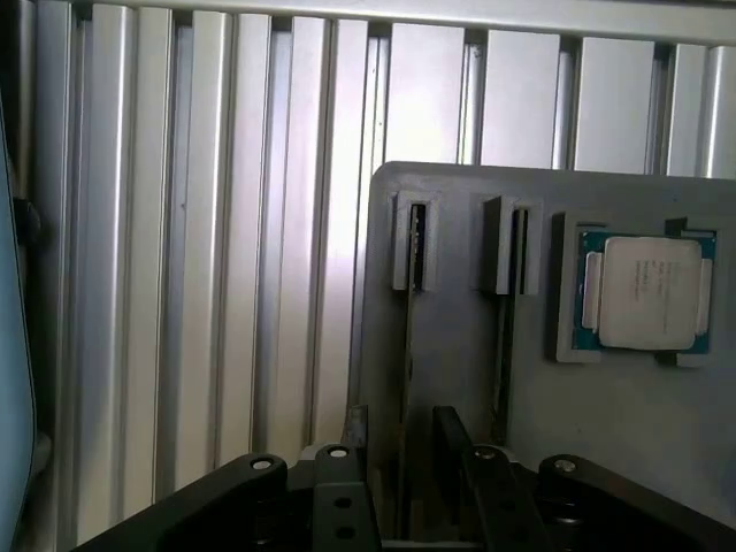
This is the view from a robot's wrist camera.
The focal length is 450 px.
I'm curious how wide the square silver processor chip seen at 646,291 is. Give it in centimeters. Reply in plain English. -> The span of the square silver processor chip seen at 646,291 from edge to edge is 4.0 centimeters.
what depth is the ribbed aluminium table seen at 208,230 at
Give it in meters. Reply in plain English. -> In this image, the depth of the ribbed aluminium table seen at 208,230 is roughly 0.188 meters.
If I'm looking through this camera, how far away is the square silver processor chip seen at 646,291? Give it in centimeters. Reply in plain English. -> The distance between the lens and the square silver processor chip seen at 646,291 is 16.9 centimeters.
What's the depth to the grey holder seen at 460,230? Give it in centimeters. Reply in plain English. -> From where the picture was taken, the grey holder seen at 460,230 is about 18.0 centimeters away.
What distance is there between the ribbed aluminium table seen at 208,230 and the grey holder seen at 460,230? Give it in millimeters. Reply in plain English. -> The distance separating the ribbed aluminium table seen at 208,230 and the grey holder seen at 460,230 is roughly 103 millimeters.
